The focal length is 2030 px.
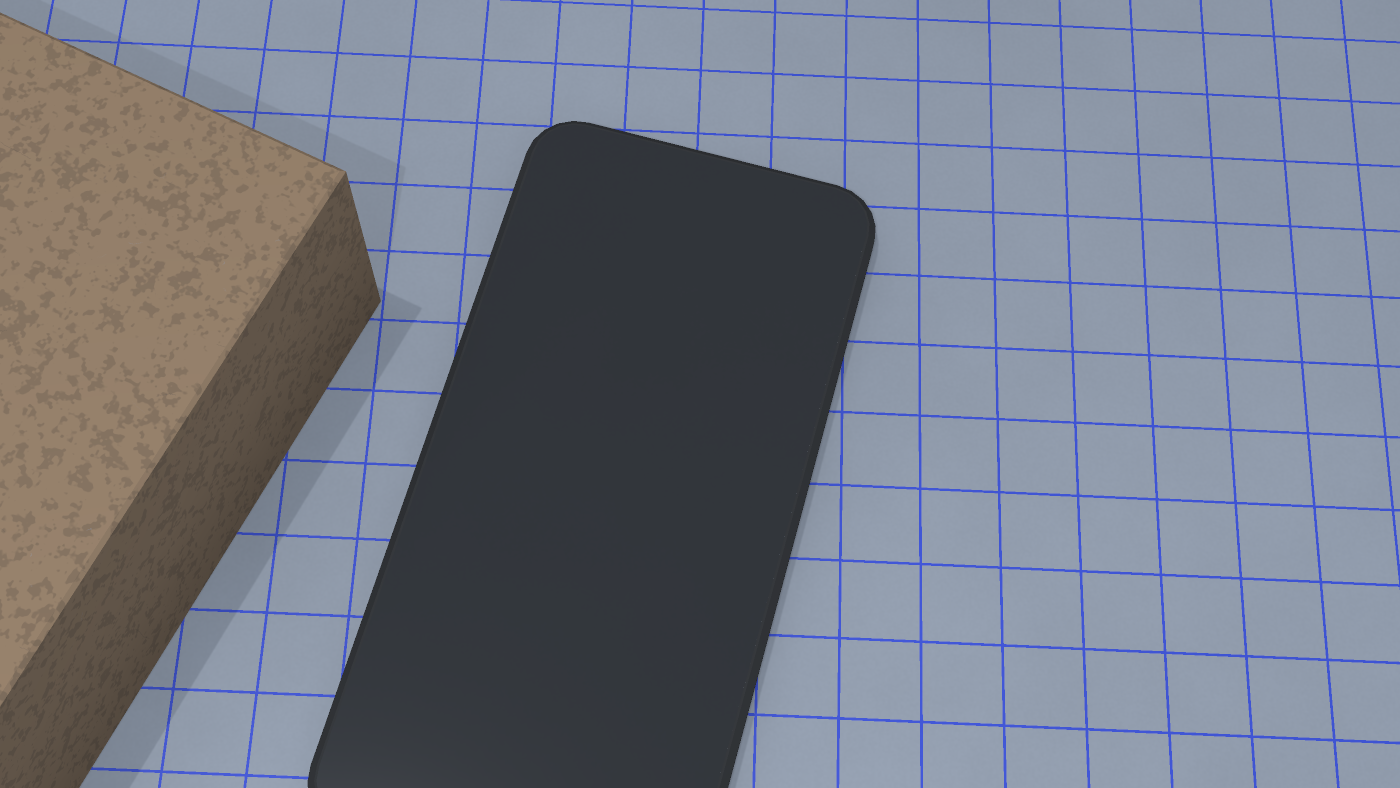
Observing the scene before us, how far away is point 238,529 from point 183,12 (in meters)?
0.13

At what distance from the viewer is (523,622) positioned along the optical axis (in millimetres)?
398

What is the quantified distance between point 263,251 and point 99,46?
112 mm

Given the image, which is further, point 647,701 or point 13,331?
point 647,701

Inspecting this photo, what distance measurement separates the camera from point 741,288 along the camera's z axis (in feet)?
1.40

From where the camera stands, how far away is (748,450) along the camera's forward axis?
16.26 inches

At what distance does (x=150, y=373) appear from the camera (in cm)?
36.2

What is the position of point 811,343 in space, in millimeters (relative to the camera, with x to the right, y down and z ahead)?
(23, -10, 423)

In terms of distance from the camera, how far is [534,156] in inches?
17.26

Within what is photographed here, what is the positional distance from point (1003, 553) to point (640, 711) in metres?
0.08

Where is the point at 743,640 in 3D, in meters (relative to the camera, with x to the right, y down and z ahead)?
(0.009, 0.048, 0.397)

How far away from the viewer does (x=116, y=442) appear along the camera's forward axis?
35.7 centimetres

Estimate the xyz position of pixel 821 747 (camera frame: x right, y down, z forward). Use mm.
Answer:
(24, 69, 398)

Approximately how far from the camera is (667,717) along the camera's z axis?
0.39 metres

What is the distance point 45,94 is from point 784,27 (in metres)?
0.17

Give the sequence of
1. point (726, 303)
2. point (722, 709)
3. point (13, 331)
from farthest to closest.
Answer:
point (726, 303), point (722, 709), point (13, 331)

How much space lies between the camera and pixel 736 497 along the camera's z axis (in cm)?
40.9

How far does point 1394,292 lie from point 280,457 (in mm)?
240

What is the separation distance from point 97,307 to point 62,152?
3.3 cm

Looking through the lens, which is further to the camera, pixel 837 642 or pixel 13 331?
pixel 837 642

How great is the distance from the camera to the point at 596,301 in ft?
1.40

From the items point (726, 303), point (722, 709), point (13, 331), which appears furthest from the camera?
point (726, 303)
